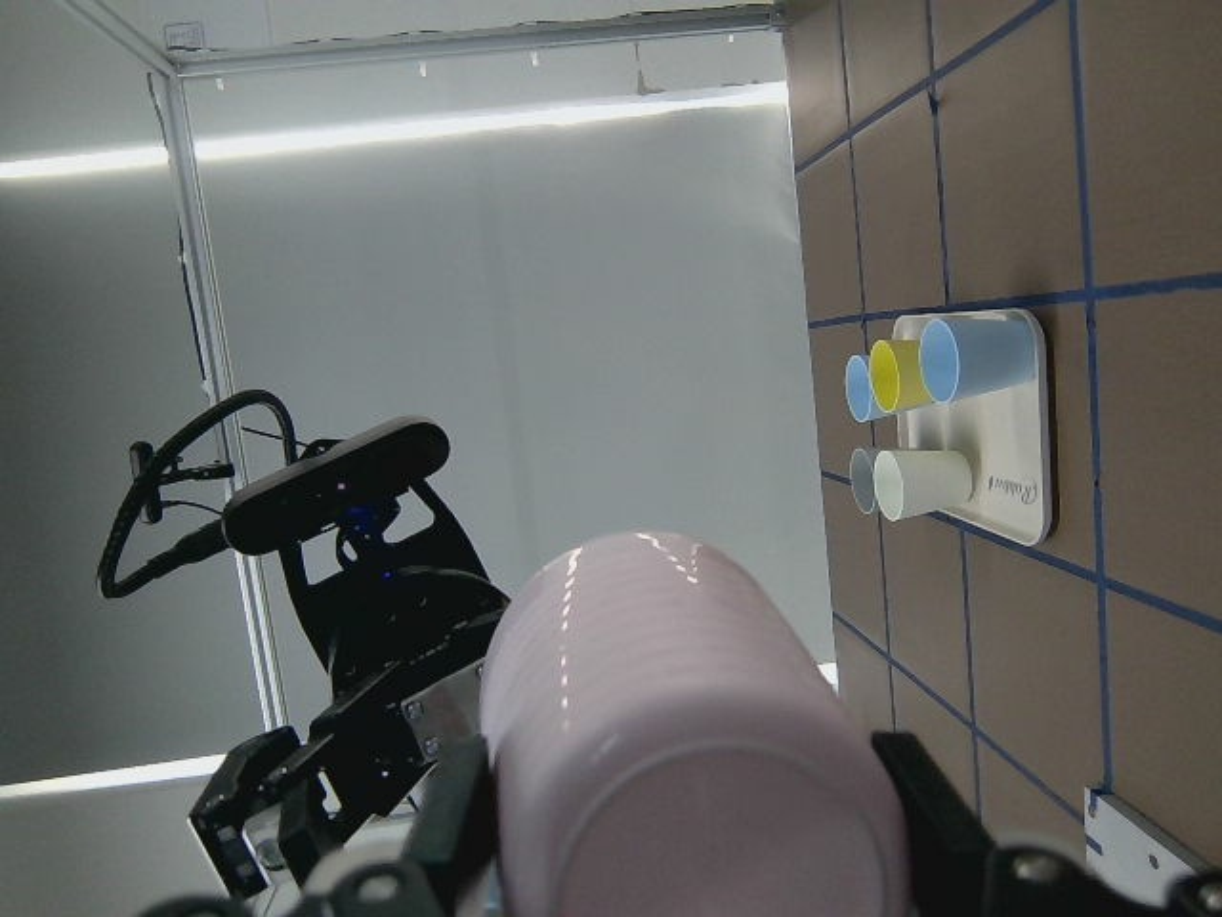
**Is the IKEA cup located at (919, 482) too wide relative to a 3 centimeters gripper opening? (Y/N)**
Y

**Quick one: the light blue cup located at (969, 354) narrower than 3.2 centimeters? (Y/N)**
N

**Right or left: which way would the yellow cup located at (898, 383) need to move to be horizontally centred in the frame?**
Left

